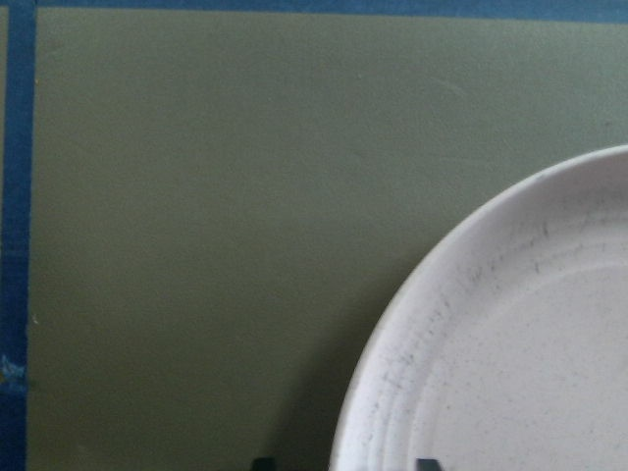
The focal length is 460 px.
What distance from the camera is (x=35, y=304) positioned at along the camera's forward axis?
0.515 ft

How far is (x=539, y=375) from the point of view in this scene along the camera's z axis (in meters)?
0.159

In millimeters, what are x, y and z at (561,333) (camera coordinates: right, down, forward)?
(87, 33, 160)

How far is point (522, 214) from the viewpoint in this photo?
5.87 inches

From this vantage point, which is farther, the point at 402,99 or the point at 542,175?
the point at 402,99

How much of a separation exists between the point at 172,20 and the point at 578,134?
0.517 ft

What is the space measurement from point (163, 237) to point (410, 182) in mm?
91

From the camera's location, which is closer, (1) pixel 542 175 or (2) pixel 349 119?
(1) pixel 542 175

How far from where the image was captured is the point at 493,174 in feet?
0.559

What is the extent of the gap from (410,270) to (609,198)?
7.1 centimetres

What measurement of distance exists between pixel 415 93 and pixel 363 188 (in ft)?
0.134

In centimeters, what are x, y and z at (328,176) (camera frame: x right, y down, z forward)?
(0.5, -2.3, 16.6)

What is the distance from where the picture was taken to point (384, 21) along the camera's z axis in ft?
0.560

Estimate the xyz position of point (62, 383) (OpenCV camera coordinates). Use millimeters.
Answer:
(-86, 50, 156)

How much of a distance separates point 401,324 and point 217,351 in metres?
0.065

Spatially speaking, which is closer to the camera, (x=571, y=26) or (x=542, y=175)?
(x=542, y=175)

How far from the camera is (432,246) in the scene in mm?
167

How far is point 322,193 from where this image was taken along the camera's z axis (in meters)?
0.166

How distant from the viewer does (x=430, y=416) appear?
15.4 cm

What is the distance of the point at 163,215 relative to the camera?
0.161 metres

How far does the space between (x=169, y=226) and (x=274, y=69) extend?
0.225 ft
